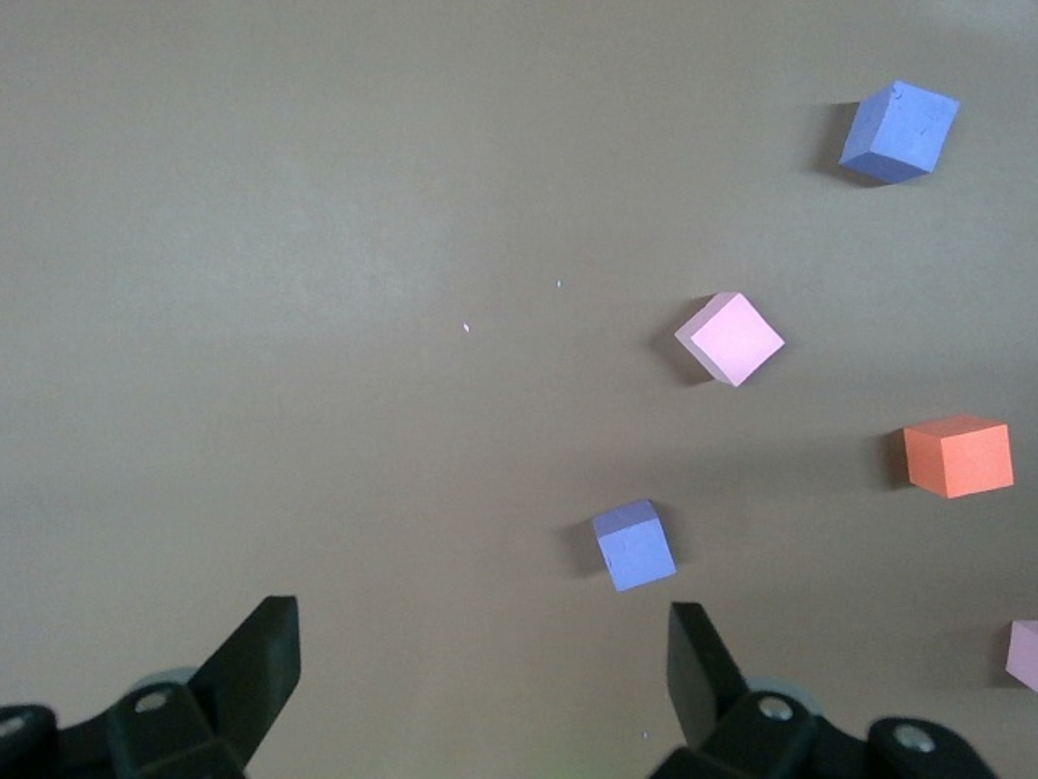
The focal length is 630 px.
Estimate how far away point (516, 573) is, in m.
0.656
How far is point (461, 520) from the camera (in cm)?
64.8
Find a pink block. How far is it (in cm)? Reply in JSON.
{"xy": [725, 336], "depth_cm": 56.3}
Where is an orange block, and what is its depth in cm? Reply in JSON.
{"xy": [960, 455], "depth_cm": 58.0}
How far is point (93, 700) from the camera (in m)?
0.674
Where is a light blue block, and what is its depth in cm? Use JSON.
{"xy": [899, 130], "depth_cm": 54.2}
